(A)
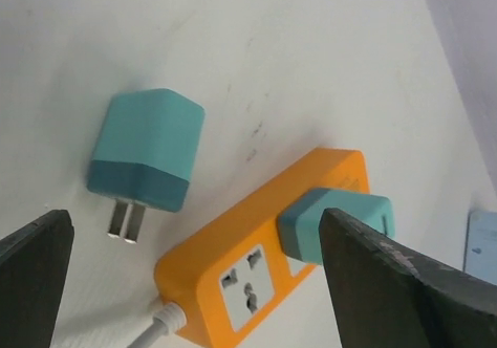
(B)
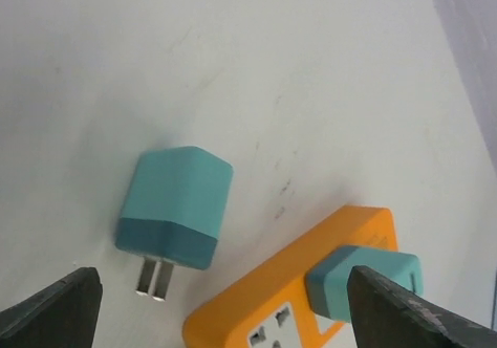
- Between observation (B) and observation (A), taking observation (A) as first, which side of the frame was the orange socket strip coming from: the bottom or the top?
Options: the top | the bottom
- the top
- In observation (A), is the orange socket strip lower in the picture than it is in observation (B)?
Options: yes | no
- no
